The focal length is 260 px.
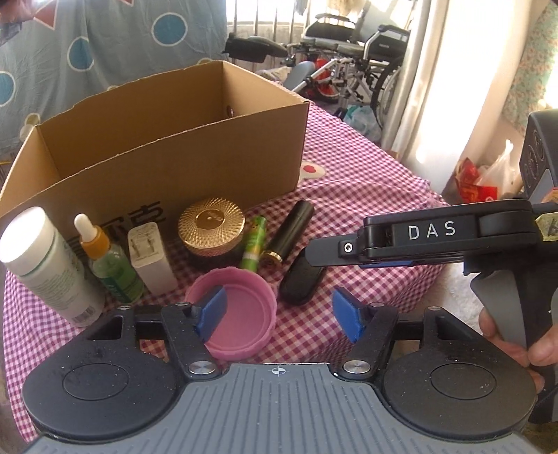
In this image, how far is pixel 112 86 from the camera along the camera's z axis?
3.522 feet

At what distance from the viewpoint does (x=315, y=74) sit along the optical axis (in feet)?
3.111

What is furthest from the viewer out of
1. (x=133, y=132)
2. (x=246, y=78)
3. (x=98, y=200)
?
(x=133, y=132)

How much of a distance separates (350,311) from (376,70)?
4.446 feet

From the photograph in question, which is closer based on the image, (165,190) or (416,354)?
(416,354)

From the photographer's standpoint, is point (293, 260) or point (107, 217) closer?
point (107, 217)

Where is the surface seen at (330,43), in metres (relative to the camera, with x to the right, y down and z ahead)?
(0.248, -0.925, 1.039)

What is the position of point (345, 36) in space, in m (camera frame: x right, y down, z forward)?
(0.411, -1.220, 1.286)

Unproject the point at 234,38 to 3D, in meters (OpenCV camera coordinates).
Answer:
(-0.207, -0.864, 0.940)

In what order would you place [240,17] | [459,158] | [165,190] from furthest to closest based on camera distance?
[240,17] → [459,158] → [165,190]

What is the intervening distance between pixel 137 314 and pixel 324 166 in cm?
30.2

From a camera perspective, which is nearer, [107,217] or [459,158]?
[107,217]

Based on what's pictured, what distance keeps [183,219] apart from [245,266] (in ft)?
0.212

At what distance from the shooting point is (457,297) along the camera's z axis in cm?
23.6

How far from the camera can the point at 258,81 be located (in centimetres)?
26.6

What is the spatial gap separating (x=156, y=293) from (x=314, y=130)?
33.7cm

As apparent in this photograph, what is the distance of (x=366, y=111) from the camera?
47.72 inches

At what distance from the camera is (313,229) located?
263 mm

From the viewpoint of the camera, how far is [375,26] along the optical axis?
1152 millimetres

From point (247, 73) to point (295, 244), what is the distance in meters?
0.218

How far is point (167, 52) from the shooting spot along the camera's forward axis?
112.7cm

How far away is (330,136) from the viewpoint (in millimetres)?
393

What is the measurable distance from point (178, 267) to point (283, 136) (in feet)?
0.502
